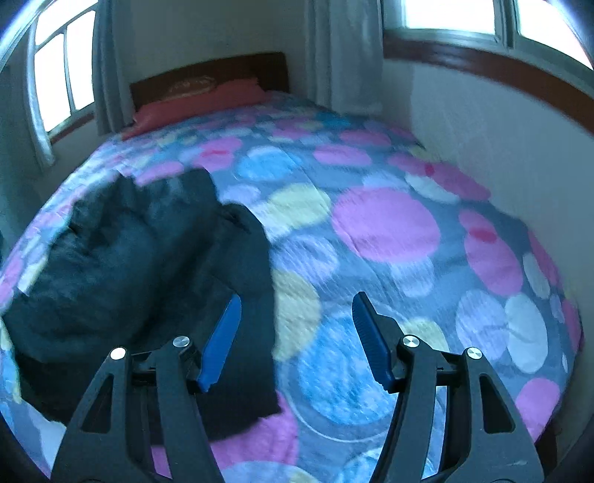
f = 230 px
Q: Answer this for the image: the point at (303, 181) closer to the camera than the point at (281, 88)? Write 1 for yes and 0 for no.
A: 1
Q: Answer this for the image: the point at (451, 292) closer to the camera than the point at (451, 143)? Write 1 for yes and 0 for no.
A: 1
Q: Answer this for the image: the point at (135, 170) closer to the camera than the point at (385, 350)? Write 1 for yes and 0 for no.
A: 0
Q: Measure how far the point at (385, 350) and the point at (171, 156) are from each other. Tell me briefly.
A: Best guess: 73.1 cm.
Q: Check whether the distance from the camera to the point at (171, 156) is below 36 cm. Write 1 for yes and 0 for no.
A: 0
